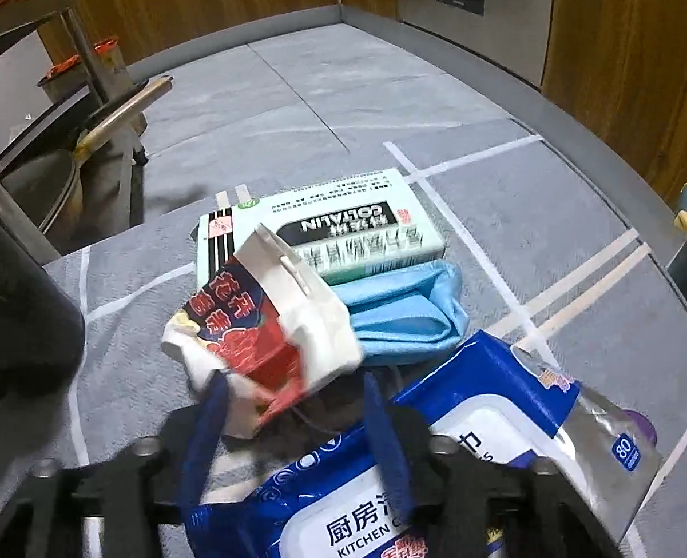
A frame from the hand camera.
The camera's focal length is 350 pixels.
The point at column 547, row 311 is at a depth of 17 centimetres.
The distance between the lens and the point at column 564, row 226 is 20 centimetres.
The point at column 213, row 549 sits 9 centimetres from the camera.
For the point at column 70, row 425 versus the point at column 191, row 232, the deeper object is the point at column 191, row 232.
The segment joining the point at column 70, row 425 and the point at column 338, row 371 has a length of 16 centimetres.
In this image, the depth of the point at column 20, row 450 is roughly 13 centimetres.
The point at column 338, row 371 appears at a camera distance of 12 centimetres.
